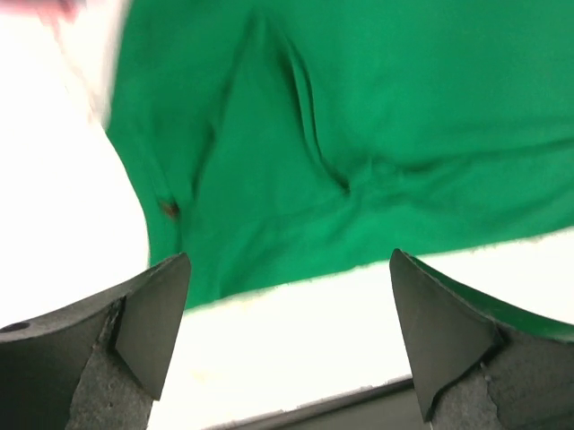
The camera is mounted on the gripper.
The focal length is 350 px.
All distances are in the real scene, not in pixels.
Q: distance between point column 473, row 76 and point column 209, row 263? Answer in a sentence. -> I get 12.4in.
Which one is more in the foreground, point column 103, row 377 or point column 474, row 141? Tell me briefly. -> Point column 103, row 377, it seems.
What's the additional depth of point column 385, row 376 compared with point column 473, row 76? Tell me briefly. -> Approximately 3.7in.
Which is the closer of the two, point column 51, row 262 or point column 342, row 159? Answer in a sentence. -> Point column 51, row 262 is nearer the lens.
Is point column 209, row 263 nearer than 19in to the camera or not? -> Yep.
